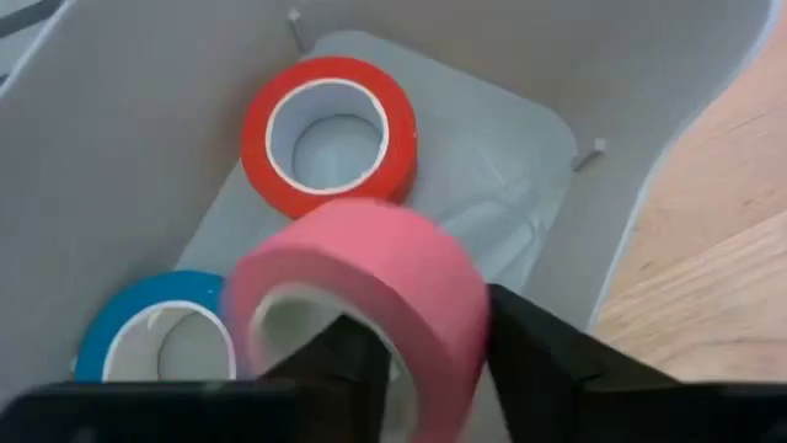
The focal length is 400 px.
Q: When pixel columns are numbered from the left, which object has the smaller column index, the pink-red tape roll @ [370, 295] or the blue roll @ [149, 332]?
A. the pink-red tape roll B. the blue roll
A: B.
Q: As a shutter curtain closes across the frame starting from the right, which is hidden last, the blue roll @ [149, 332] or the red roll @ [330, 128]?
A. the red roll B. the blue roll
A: B.
